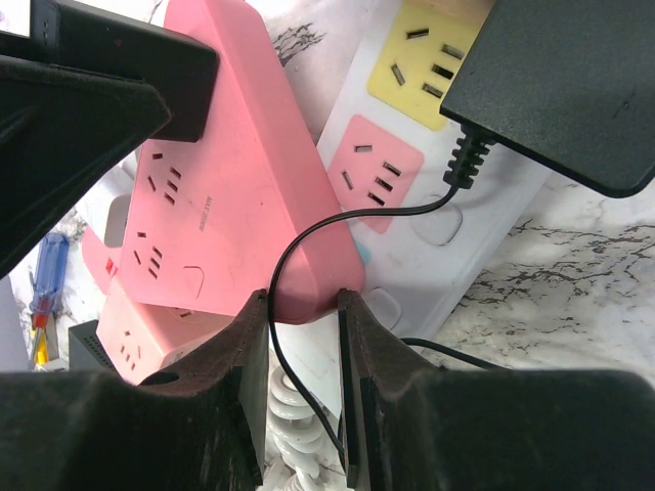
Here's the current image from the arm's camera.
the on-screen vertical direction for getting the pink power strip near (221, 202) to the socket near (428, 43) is up
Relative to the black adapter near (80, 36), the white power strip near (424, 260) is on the right in the image.
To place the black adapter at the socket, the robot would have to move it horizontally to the right in the image.
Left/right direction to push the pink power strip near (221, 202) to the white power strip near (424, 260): right.
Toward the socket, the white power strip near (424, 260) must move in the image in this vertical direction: up.
